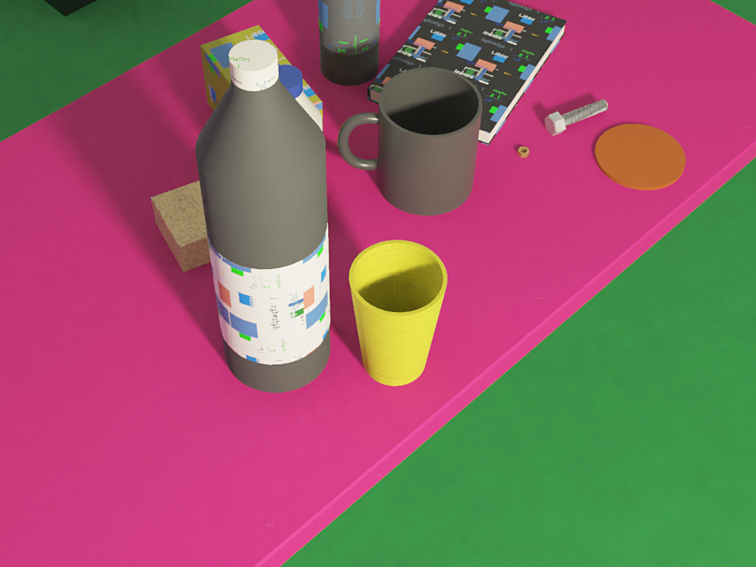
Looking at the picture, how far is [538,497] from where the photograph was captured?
1.764 meters

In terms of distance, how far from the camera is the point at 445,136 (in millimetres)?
988

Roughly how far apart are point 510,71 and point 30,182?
0.479m

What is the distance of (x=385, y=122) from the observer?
39.58 inches

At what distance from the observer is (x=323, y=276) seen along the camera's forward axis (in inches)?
34.12

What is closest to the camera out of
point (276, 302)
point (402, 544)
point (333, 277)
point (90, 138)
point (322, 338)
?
point (276, 302)

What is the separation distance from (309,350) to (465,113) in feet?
0.943

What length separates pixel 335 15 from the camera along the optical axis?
110.7 cm

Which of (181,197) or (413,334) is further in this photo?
(181,197)

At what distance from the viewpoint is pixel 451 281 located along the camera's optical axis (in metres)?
1.014

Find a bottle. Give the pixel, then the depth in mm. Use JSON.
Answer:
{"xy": [266, 225], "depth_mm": 782}

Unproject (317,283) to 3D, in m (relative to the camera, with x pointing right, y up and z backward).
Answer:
(-0.045, 0.000, -0.859)

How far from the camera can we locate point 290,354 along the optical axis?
0.901 meters

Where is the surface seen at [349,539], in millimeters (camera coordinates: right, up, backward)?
(-42, -378, -1715)

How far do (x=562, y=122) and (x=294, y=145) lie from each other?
438 mm

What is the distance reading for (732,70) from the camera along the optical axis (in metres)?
1.198

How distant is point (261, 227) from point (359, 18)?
0.396m

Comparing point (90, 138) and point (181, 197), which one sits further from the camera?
point (90, 138)

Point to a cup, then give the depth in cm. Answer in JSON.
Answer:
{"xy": [396, 290], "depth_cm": 93.5}
